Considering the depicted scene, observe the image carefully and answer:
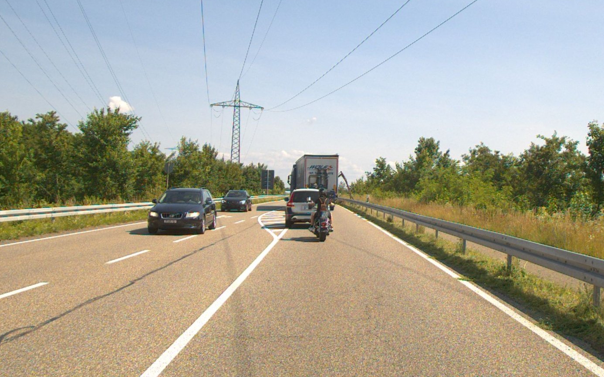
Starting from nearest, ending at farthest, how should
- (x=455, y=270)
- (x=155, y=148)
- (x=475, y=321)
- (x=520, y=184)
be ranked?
(x=475, y=321)
(x=455, y=270)
(x=520, y=184)
(x=155, y=148)

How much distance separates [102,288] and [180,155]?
57.9 meters

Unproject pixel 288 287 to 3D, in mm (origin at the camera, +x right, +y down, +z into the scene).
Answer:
(-212, 1467, 11008)

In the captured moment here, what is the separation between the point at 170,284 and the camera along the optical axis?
36.7ft

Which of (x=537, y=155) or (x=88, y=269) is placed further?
(x=537, y=155)

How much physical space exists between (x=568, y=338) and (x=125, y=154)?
39.4 m

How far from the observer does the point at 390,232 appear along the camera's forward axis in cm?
2543

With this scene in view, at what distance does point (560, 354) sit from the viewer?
6.42m

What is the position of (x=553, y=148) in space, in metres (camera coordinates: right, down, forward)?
(16.55, -2.52, 45.28)

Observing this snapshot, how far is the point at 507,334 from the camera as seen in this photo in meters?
7.35

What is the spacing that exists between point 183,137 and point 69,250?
171 ft

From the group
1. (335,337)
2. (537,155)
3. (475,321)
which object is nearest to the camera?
(335,337)

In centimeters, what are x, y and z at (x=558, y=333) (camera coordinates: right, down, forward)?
(273, 148, 734)

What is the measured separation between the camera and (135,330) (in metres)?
7.60

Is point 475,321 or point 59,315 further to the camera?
point 59,315

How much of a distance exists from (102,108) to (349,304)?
124 ft

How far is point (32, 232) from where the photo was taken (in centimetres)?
2127

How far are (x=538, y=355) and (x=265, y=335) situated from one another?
2.75m

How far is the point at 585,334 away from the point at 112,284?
7.15 metres

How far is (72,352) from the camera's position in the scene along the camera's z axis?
6.56 metres

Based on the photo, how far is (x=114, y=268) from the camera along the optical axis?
13.3 meters

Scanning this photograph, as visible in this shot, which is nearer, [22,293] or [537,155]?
[22,293]

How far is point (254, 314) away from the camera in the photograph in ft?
28.1
